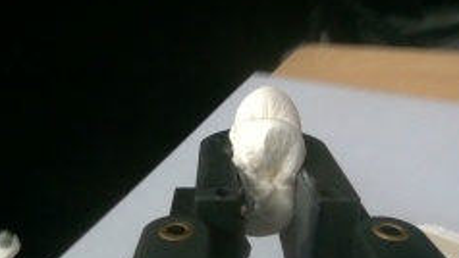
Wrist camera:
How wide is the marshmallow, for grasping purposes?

1.6cm.

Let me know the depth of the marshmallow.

9.1cm.

